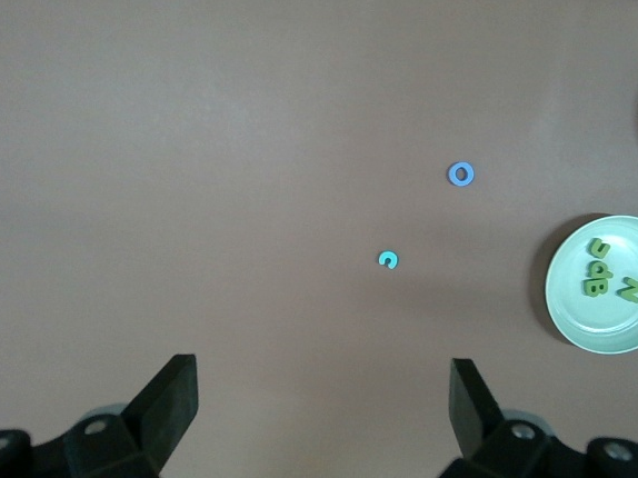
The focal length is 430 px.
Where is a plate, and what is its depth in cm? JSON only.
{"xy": [620, 255], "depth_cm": 60.6}
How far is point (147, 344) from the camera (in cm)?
60.4
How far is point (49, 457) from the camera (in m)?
0.10
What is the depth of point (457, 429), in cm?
13.9
